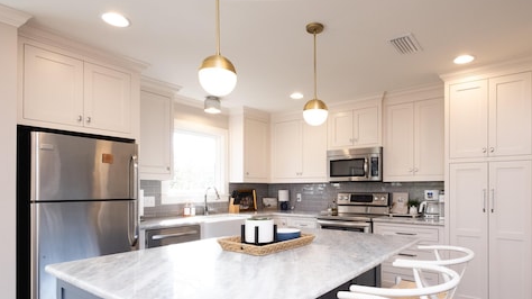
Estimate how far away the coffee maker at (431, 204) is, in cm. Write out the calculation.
Endpoints: (431, 189), (431, 218)
True span ≈ 34.3 cm
Apparent span = 218 - 189 = 29 px
Focal length ≈ 320 px
Depth = focal length · true span / apparent span = 320 · 34.3 / 29 = 378.5 cm
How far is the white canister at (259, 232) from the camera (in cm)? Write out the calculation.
Endpoints: (243, 230), (275, 230)
True span ≈ 17.8 cm
Apparent span = 275 - 243 = 32 px
Depth = focal length · true span / apparent span = 320 · 17.8 / 32 = 178.0 cm
